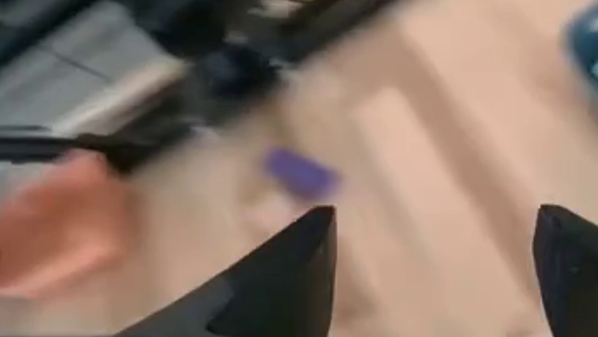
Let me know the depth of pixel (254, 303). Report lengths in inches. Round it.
3in
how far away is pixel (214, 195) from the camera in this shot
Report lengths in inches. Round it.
22in
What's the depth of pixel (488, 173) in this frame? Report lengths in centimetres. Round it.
42cm
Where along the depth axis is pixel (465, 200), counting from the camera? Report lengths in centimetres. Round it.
42cm
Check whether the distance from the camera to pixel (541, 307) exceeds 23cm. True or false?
true
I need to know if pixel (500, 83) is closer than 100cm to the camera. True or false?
true
